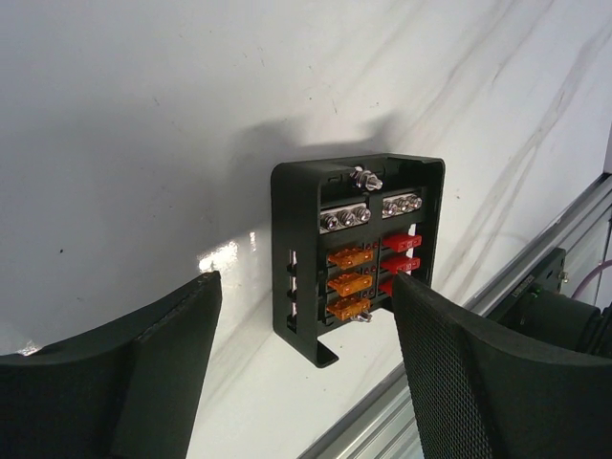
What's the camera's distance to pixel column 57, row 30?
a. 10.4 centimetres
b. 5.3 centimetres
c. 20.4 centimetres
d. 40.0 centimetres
a
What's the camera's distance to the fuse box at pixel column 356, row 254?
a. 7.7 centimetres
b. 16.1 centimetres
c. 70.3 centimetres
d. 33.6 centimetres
b
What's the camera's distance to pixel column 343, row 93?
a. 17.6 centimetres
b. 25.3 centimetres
a
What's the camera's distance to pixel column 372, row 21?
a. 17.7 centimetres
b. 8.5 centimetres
a
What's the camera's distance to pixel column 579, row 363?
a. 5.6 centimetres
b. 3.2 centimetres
a
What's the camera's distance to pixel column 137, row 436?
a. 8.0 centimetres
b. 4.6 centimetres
a
